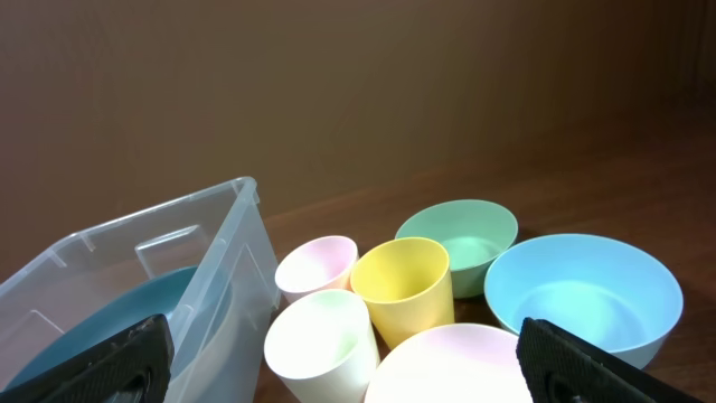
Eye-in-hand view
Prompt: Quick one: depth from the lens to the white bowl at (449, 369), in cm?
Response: 25.5 cm

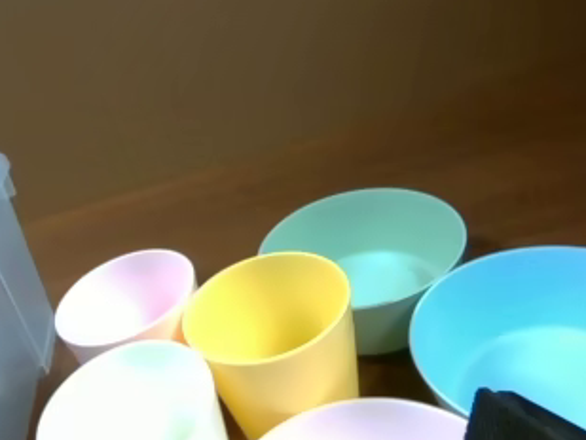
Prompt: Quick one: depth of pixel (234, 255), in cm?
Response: 47.9 cm

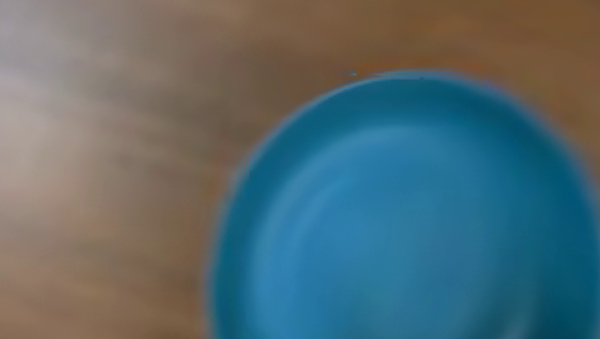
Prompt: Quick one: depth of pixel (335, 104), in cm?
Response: 32.2 cm

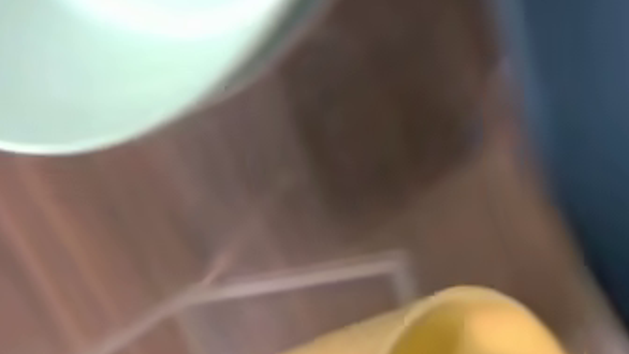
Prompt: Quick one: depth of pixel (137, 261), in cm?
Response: 19.4 cm

